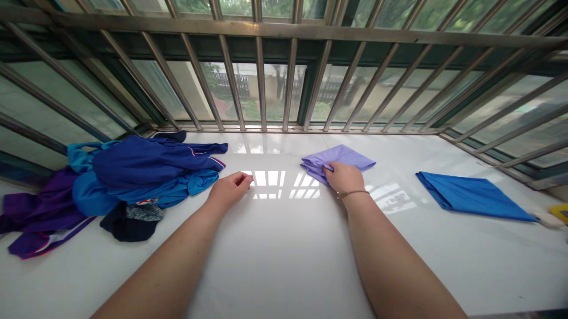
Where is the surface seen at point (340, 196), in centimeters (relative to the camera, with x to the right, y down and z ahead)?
(15.1, 13.8, 34.4)

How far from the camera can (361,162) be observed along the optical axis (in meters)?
0.487

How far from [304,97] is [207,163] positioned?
522mm

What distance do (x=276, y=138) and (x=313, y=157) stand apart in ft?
0.984

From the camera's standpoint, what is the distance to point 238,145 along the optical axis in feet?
2.425

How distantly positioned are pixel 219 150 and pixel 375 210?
1.706ft

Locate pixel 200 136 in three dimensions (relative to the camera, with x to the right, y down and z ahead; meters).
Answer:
(-0.372, -0.117, 0.646)

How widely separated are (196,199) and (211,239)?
156 mm

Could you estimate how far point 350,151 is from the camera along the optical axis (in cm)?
52.5

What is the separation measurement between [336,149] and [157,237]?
61.4cm

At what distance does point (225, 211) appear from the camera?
12.26 inches

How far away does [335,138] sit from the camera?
2.241ft

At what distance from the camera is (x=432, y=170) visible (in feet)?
2.606

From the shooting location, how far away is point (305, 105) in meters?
0.615

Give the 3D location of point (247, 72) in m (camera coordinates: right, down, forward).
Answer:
(-1.379, -4.601, 5.759)

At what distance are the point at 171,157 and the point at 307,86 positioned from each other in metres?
0.578

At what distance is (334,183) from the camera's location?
0.377 m

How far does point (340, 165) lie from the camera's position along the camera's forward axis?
40.3 centimetres
